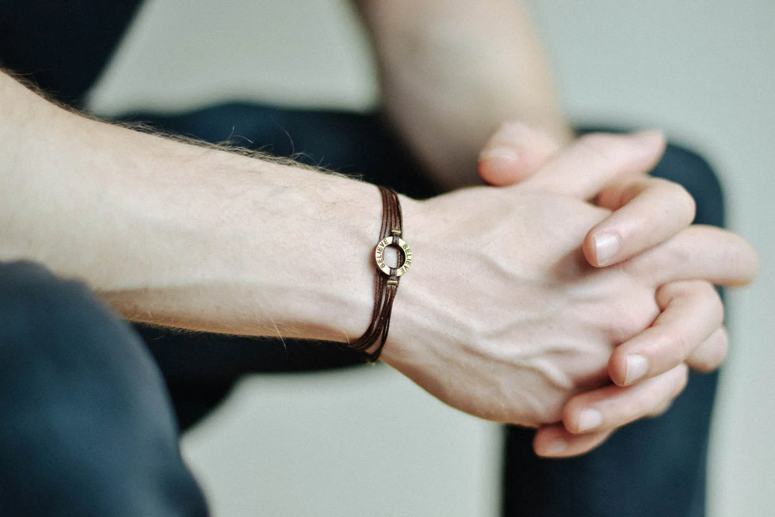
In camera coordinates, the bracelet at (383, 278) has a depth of 32.0 centimetres.
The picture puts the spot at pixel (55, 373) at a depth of 17.6 centimetres.
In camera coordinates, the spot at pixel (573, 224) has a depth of 34.1 centimetres.
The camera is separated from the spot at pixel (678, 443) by 38.3 centimetres.
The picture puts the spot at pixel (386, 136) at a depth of 43.4 centimetres.
